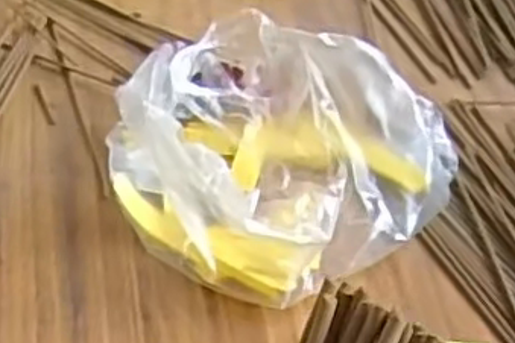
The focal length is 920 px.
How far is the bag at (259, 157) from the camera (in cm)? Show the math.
Edge pixels: (107, 157), (458, 157)
Actual size ~ 23.3 cm
Apparent size = 458 - 107 = 351 px
Depth = focal length * actual size / apparent size = 920 * 23.3 / 351 = 61.1 cm
